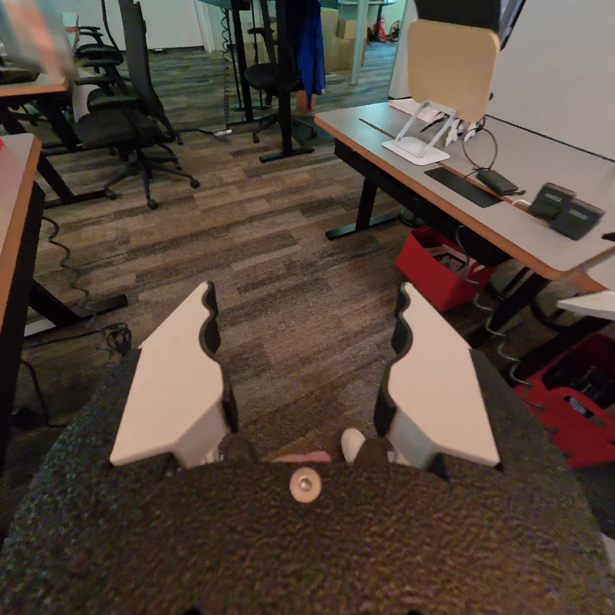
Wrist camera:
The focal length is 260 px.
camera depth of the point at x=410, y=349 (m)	0.1
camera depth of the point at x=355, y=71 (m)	4.1
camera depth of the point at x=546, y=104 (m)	2.7
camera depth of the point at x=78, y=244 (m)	1.7
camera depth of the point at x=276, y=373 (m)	1.2
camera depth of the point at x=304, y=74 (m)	2.3
